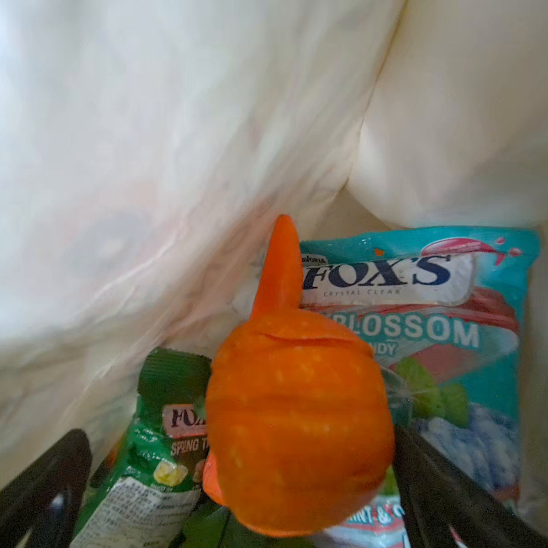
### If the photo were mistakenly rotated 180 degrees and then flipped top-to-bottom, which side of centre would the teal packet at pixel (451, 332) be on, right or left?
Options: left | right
left

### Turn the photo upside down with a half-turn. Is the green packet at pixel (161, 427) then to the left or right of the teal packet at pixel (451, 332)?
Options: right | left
right

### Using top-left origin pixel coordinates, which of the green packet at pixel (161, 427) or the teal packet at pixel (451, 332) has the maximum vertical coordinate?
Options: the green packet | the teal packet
the green packet

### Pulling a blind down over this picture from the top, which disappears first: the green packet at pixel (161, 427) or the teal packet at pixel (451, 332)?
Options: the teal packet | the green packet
the teal packet

